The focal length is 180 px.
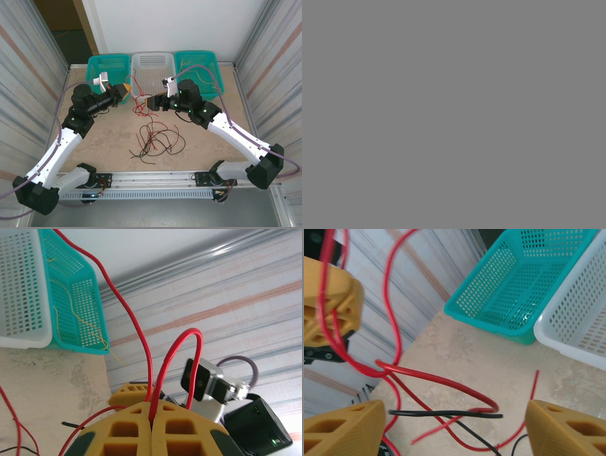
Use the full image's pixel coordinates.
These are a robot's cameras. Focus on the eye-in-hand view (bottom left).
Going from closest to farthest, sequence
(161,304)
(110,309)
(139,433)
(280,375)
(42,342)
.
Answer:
(139,433) < (42,342) < (280,375) < (161,304) < (110,309)

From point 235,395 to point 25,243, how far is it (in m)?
0.54

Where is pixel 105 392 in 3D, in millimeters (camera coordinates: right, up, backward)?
(-175, -206, -735)

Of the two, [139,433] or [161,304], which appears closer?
[139,433]

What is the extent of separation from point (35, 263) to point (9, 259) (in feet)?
0.21

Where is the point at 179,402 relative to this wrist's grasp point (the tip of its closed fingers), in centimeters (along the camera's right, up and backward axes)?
(12.5, -22.4, -67.9)

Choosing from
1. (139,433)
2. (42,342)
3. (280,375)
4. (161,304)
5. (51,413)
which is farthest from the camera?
(161,304)

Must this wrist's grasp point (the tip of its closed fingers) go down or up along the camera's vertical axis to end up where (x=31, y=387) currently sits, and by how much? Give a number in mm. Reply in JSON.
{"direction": "down", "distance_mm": 74}

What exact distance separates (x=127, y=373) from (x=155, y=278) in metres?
0.46

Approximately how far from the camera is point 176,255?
846 millimetres

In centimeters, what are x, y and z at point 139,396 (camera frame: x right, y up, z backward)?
(-1.1, -6.6, -21.7)

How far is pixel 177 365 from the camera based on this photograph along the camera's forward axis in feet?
2.61

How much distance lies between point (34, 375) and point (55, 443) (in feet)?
0.58

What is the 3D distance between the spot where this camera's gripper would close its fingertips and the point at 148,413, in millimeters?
18

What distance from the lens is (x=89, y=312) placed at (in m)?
0.67

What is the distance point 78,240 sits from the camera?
2.108 ft

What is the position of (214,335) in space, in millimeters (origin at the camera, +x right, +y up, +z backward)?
(276, 26, -771)

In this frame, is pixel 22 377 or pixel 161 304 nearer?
pixel 22 377

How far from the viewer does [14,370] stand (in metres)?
0.40

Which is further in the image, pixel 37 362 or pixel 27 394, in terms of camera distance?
pixel 37 362

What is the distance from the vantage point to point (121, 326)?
88.8 centimetres

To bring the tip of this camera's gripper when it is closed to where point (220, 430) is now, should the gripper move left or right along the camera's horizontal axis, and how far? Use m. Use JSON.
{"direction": "right", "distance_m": 0.024}

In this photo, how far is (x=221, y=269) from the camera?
0.80 meters

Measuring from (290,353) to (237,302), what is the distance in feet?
0.91

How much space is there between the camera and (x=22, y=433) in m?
0.38

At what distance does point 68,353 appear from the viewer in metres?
0.59

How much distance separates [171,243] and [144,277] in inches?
7.45
